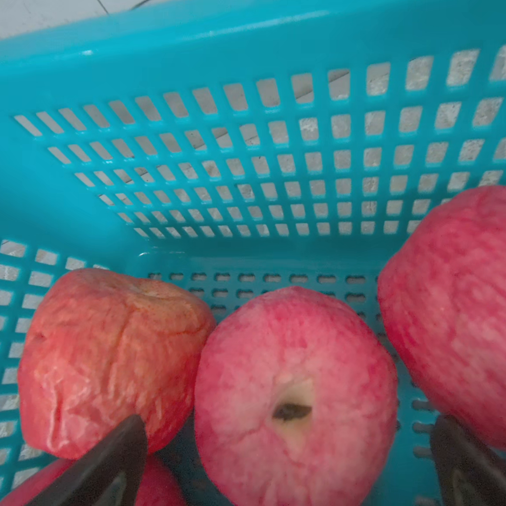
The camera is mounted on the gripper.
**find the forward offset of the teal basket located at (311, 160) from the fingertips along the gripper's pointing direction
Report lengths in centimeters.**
Approx. 5.6 centimeters

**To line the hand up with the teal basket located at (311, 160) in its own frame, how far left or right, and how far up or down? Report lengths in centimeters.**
Right by 0.7 centimeters, up by 6.8 centimeters

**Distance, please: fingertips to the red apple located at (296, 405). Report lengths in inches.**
Approx. 0.4 inches

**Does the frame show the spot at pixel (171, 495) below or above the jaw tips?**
Below

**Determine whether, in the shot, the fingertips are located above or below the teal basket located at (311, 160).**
Below

